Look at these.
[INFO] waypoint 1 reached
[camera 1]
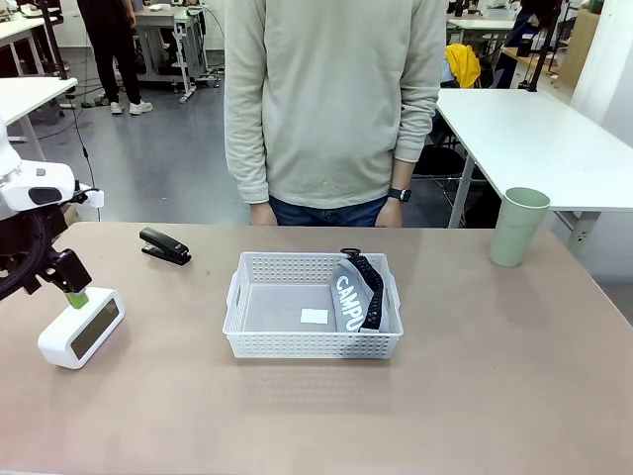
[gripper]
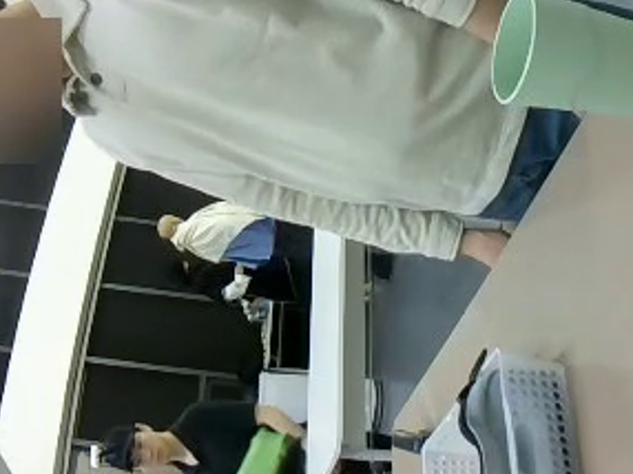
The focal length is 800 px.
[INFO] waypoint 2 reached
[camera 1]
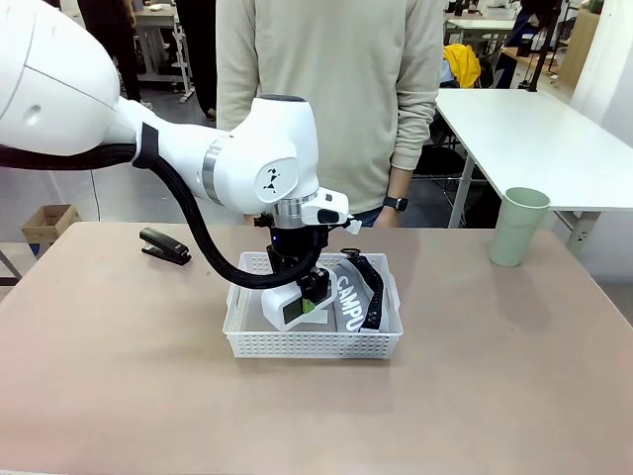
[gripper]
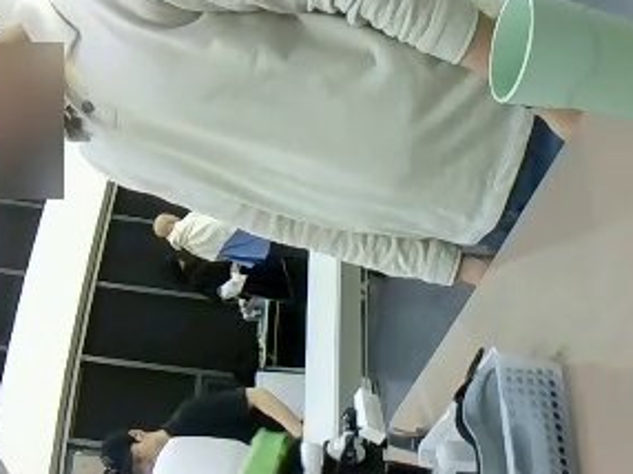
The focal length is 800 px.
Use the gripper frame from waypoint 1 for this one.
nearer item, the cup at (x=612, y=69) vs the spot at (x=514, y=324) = The cup at (x=612, y=69)
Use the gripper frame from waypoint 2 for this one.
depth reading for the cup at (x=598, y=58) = 52.7 cm
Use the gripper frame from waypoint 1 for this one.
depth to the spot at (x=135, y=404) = 659.4 cm
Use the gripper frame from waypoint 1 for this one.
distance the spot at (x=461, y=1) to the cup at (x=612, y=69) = 33.1 cm
